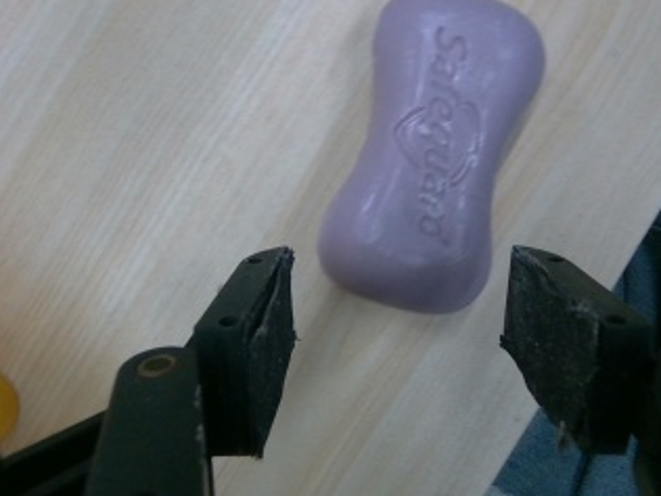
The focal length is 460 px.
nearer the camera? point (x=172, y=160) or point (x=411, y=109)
point (x=411, y=109)

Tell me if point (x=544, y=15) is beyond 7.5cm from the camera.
yes

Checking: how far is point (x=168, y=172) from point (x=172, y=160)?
0.4cm

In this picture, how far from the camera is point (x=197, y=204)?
15.2cm

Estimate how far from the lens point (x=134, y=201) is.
15.3cm

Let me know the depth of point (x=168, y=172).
15.2cm

